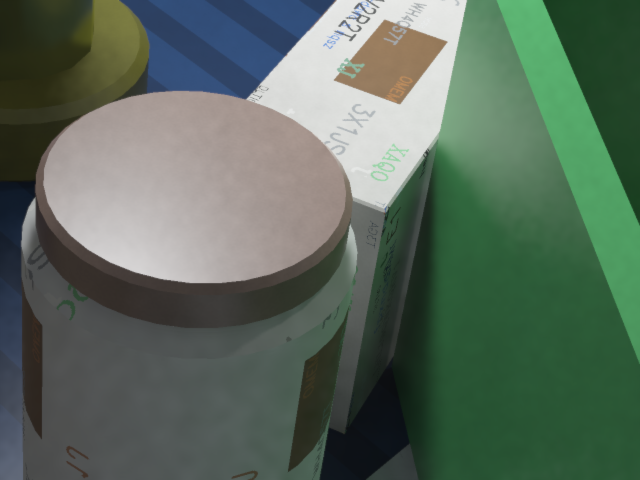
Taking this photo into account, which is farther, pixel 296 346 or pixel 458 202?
pixel 458 202

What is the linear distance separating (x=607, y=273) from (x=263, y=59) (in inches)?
14.44

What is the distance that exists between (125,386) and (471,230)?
0.121 metres

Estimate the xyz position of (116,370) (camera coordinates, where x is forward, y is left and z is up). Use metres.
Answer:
(0.402, 0.050, -0.032)

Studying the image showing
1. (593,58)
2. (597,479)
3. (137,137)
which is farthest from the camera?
(593,58)

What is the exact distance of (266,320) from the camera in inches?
15.80

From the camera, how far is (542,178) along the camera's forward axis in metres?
0.408

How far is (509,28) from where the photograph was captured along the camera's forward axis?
0.436m

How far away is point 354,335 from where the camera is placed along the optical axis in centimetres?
52.0

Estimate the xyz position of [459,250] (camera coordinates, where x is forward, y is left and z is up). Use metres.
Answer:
(0.486, -0.042, -0.003)

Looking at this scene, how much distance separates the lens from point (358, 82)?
53.3cm

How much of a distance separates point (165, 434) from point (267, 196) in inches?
2.59

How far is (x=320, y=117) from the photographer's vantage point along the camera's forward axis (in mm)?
516

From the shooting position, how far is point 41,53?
2.017 feet

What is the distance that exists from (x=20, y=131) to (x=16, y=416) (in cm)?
12.1

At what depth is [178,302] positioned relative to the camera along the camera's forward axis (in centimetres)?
38.8

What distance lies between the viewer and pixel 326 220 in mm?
409

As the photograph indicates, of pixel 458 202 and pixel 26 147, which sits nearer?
pixel 458 202

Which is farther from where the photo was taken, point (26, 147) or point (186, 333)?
point (26, 147)

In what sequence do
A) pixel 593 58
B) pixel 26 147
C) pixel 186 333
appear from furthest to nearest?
pixel 26 147 → pixel 593 58 → pixel 186 333

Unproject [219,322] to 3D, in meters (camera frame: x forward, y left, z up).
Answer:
(0.393, 0.024, -0.020)

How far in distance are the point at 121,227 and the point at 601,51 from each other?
163mm

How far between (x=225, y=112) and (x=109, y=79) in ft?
0.651
